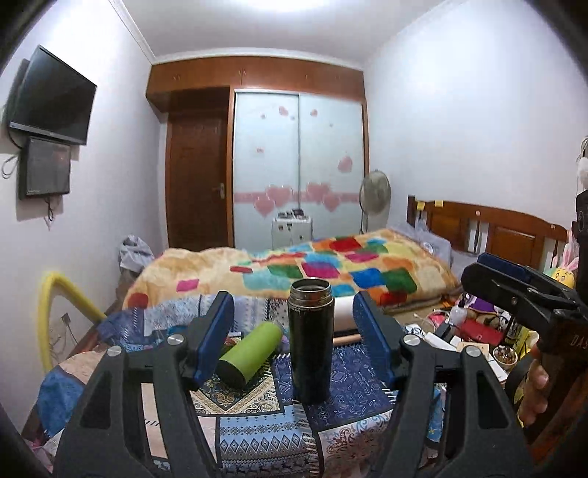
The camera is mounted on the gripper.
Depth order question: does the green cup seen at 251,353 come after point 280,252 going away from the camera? no
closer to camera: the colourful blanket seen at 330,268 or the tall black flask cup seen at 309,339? Pretty sure it's the tall black flask cup.
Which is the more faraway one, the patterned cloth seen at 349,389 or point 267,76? Point 267,76.
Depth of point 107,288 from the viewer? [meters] The depth is 1.221 m.
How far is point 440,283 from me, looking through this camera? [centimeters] Looks like 91.6 cm.
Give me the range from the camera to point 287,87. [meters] Around 2.018 m.
